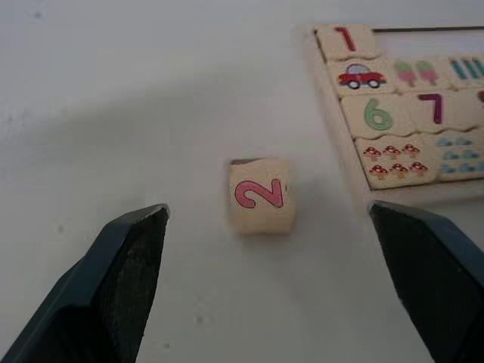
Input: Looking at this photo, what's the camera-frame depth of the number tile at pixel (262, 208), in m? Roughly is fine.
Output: 0.13m
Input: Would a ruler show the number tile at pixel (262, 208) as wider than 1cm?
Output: Yes
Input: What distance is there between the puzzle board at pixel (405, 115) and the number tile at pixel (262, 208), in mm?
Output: 96mm
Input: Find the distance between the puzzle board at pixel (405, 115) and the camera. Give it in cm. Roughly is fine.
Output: 16cm
